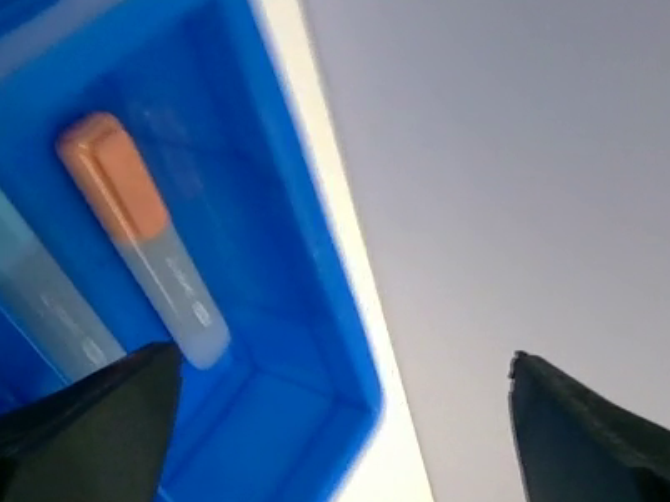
I'd like to know the width of the orange-capped marker at (142,235). I need it in centimeters.
about 2.1 cm
Give an estimate of the distance between the light-blue marker at (20,271) and the orange-capped marker at (142,235). I need it in centimeters.
about 4.8 cm
